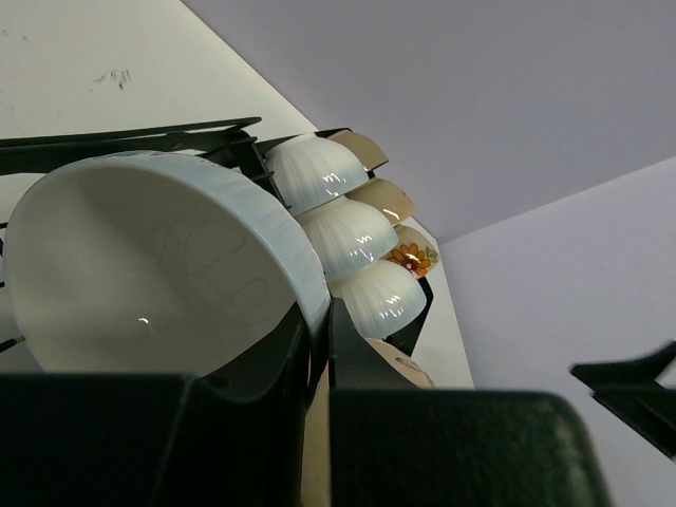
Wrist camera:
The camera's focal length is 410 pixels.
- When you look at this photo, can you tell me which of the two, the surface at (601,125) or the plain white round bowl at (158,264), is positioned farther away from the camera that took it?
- The surface at (601,125).
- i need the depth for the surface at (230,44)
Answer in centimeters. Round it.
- 52 centimeters.
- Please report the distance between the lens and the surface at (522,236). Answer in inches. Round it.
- 39 inches.
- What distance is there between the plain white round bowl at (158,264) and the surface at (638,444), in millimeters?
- 950 millimeters.
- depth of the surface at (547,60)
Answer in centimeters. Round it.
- 60 centimeters.
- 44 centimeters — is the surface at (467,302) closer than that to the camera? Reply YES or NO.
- NO.
